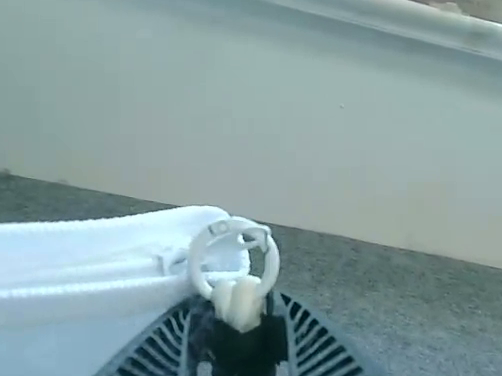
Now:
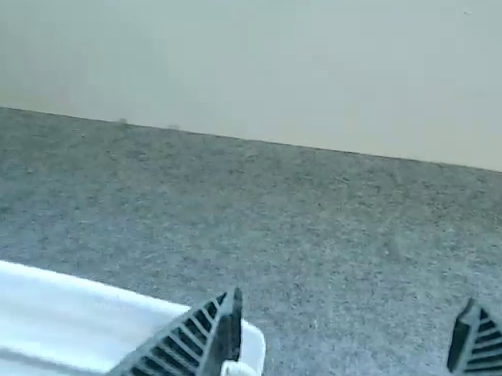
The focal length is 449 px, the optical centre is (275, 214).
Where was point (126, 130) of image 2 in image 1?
[9, 181]
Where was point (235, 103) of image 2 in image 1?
[131, 163]
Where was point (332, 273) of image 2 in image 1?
hidden
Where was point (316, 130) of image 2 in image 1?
[210, 195]
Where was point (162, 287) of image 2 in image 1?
hidden
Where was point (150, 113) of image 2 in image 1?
[38, 166]
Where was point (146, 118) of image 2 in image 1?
[33, 170]
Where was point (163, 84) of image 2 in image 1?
[55, 138]
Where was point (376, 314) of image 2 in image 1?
out of view
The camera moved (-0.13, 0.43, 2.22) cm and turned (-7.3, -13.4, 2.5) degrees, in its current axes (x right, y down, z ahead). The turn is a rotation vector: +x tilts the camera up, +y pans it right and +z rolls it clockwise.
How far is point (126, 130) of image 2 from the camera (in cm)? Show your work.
Match in image 1: (9, 181)
Lens distortion: small
Corrected for the turn = (9, 181) rotated by (7.3, 13.4, -2.5) degrees = (131, 137)
Disparity in y = 137 - 130 = 7 px, too small to triangulate
Depth by eye ≈ 52.5 cm
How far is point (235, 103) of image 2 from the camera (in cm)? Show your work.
Match in image 1: (131, 163)
Lens distortion: small
Corrected for the turn = (131, 163) rotated by (7.3, 13.4, -2.5) degrees = (236, 111)
Disparity in y = 111 - 103 = 8 px, too small to triangulate
Depth by eye ≈ 50.1 cm
